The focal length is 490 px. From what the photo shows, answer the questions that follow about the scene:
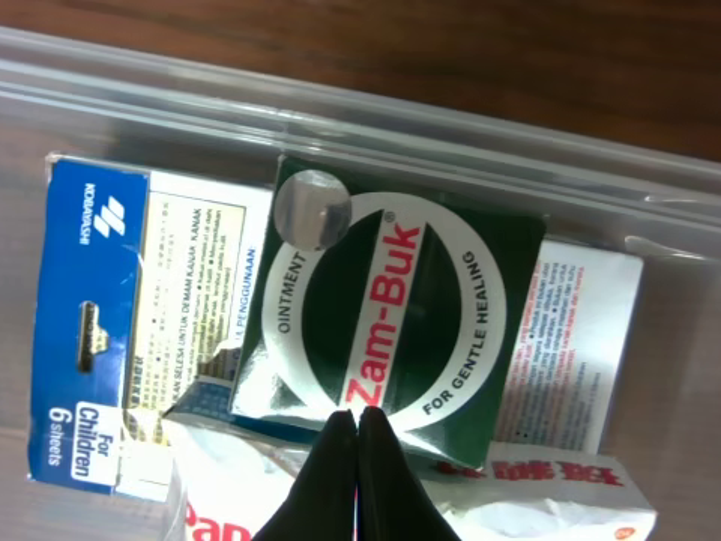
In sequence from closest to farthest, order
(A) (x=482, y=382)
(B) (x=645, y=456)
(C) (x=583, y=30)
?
(A) (x=482, y=382) → (C) (x=583, y=30) → (B) (x=645, y=456)

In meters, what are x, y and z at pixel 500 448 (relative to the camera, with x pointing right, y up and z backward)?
(0.038, -0.048, -0.133)

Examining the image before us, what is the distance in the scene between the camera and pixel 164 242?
136 millimetres

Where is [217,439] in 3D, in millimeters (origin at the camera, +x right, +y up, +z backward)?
(-35, -41, -118)

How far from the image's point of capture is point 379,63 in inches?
6.25

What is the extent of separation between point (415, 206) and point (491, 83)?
2.95 inches

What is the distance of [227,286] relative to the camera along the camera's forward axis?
5.42 inches

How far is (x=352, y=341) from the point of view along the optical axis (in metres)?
0.11

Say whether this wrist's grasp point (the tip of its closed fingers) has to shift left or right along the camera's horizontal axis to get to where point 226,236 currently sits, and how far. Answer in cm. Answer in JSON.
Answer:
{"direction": "left", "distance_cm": 3.6}

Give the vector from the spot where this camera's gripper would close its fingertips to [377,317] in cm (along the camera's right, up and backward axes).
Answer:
(0.5, 2.4, -1.7)

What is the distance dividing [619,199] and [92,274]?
0.553ft

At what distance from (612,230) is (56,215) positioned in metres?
0.17

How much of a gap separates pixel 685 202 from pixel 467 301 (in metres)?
0.11

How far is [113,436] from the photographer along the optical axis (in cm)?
14.6

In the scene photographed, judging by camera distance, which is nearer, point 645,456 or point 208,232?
point 208,232

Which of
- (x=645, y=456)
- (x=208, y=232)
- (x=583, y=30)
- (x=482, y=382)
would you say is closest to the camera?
(x=482, y=382)

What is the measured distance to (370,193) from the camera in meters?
0.11

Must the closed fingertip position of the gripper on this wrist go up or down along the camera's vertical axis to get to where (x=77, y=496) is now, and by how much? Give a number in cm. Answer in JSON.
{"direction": "down", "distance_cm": 5.1}

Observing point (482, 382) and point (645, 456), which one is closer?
point (482, 382)

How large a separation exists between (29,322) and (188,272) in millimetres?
81

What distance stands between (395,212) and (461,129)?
6.7 cm

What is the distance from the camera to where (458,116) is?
16.1cm

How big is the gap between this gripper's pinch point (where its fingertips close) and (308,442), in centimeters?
2.8

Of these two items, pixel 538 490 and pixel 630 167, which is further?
pixel 630 167

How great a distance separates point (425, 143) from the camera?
16.3cm

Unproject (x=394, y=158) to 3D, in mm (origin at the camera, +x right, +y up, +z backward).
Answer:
(11, 38, -163)

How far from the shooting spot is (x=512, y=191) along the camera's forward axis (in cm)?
16.5
